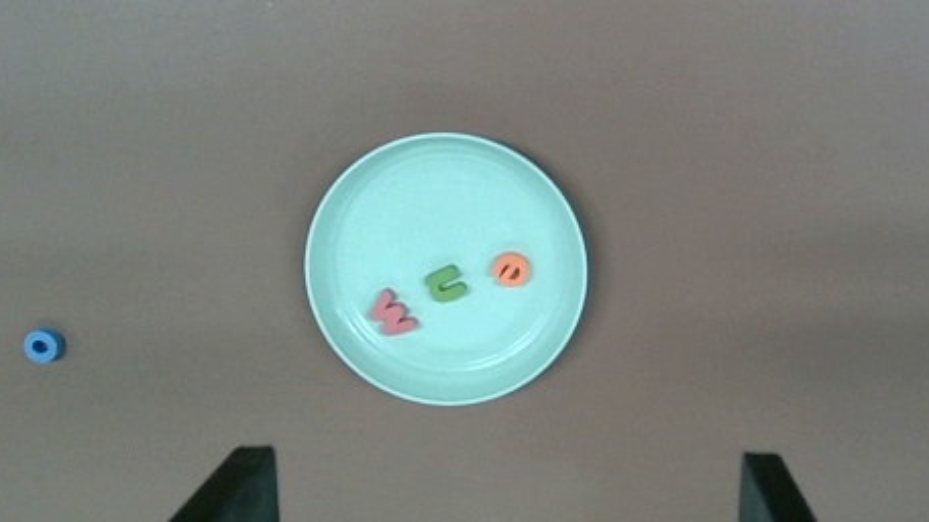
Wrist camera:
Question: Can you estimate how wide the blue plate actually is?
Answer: 19.8 centimeters

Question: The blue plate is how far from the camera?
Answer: 57.4 centimeters

